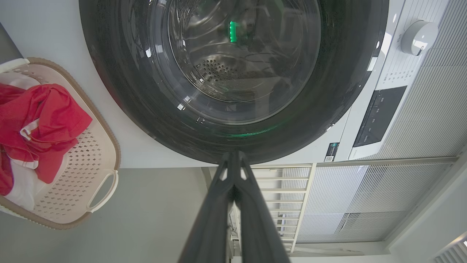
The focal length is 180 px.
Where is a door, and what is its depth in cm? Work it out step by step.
Position in the image: (339, 91)
Endpoints: (103, 82), (365, 82)
Size in pixels = 365 - 103 = 262 px
Actual size ≈ 48.4 cm
Depth = focal length × actual size / size in pixels = 180 × 48.4 / 262 = 33.3 cm
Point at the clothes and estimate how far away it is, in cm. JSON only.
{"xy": [43, 124], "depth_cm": 28.4}
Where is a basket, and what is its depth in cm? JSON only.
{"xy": [99, 190], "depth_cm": 40.8}
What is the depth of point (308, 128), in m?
0.37
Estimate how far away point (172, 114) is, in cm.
37.7
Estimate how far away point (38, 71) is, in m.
0.30
